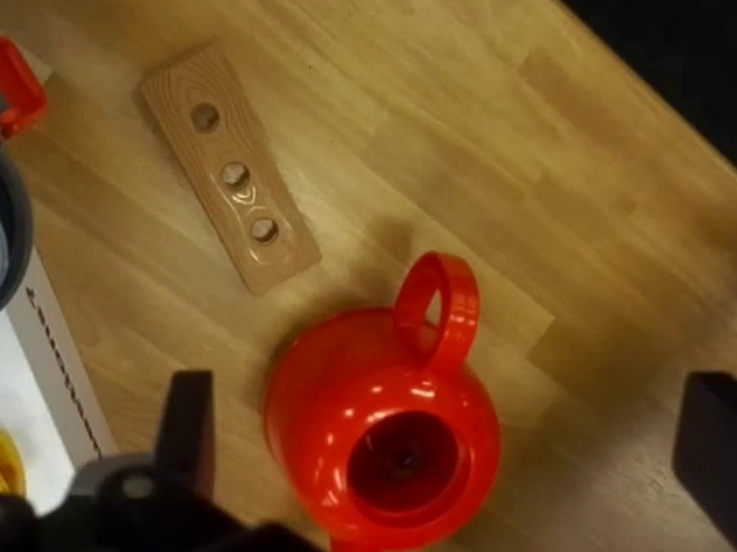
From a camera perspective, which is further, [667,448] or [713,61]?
[713,61]

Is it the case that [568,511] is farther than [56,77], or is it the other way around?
[568,511]

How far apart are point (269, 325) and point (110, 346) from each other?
80 mm

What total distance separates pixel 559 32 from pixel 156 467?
36.3 centimetres

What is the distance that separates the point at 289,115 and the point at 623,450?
0.27m

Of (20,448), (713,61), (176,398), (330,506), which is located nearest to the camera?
(176,398)

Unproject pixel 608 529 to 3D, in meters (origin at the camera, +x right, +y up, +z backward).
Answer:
(0.139, -0.149, -0.513)

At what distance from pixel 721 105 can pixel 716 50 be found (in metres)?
0.08

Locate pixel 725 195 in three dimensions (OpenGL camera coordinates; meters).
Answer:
(0.186, 0.042, -0.471)

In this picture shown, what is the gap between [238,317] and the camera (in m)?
0.43

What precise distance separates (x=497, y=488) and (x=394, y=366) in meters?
0.15

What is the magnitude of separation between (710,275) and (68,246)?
338mm

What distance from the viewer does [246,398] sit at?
437mm

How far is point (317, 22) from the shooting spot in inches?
15.62

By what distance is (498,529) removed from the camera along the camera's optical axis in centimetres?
49.5

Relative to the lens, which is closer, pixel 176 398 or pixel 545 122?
pixel 176 398

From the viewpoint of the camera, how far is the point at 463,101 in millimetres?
422

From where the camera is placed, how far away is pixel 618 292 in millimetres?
470

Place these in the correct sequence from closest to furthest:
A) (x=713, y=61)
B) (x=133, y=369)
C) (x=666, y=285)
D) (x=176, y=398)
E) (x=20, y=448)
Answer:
1. (x=176, y=398)
2. (x=20, y=448)
3. (x=133, y=369)
4. (x=666, y=285)
5. (x=713, y=61)

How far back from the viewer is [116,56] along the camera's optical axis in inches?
15.02

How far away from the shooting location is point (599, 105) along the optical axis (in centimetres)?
44.0

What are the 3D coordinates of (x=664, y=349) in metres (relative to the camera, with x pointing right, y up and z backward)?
(0.162, -0.041, -0.488)

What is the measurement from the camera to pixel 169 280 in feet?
1.36
